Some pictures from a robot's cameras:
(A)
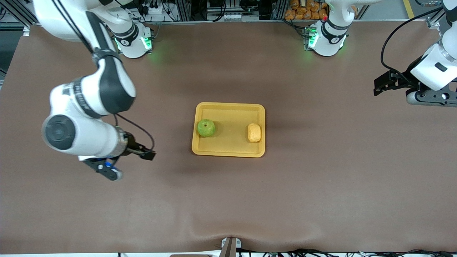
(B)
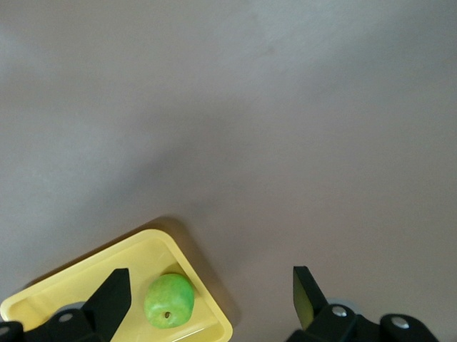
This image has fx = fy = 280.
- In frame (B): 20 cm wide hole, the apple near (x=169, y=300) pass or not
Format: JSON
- {"estimate": true}
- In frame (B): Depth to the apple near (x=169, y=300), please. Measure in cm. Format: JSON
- {"estimate_cm": 41.5}
